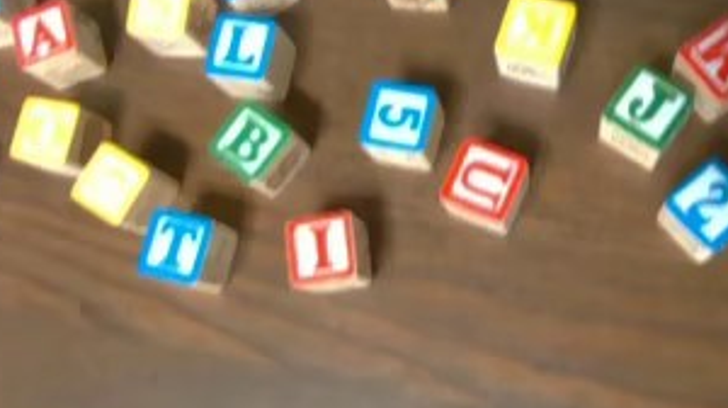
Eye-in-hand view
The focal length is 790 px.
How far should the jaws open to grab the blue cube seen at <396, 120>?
Somewhere near 3.5 centimetres.

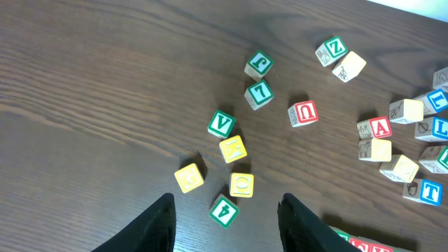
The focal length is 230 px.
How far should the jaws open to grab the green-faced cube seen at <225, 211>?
Somewhere near 3.4 centimetres.

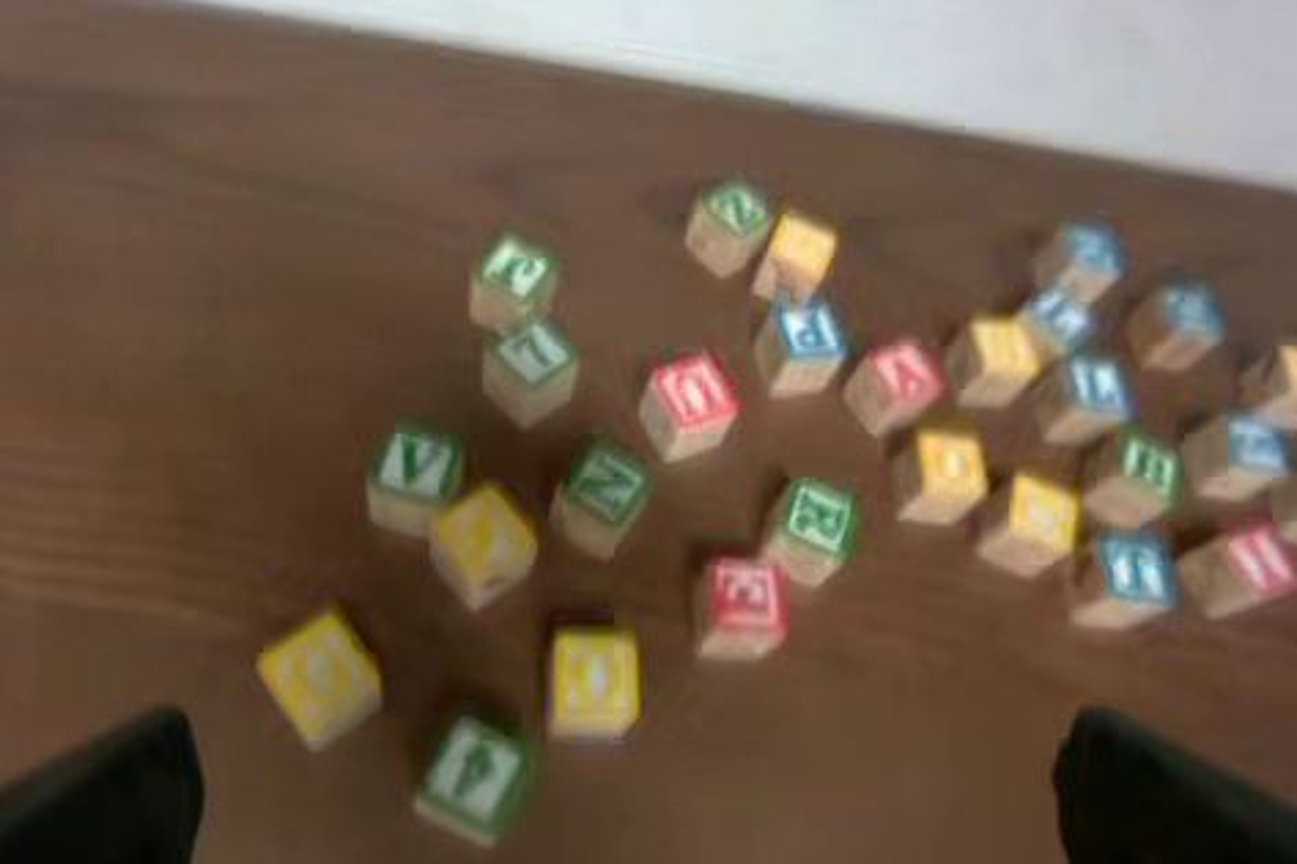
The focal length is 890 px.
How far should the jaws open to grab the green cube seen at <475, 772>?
Somewhere near 3.2 centimetres.

